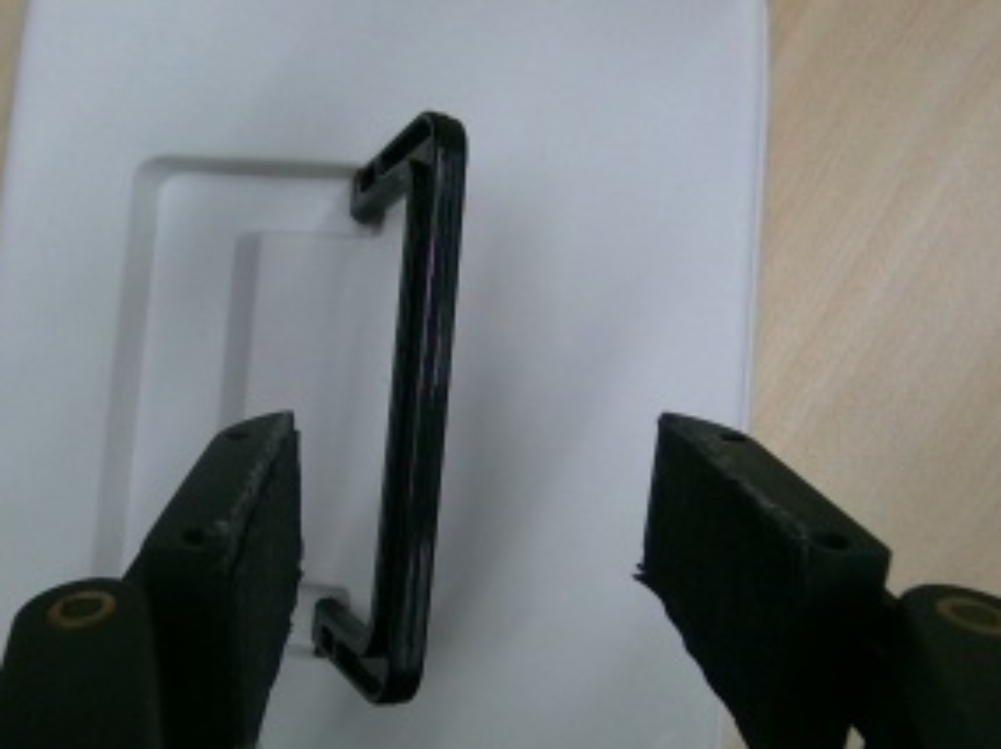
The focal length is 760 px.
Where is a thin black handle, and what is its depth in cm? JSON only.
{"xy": [411, 404], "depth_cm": 13.0}
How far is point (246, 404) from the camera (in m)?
0.18
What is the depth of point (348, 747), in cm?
17.1
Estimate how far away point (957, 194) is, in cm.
18.8
